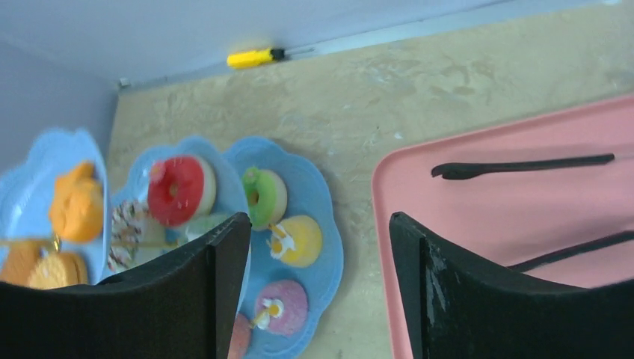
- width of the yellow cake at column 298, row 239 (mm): 53
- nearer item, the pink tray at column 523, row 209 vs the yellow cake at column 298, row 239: pink tray
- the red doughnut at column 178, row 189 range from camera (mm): 262
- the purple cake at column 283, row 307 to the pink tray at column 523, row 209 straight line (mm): 233
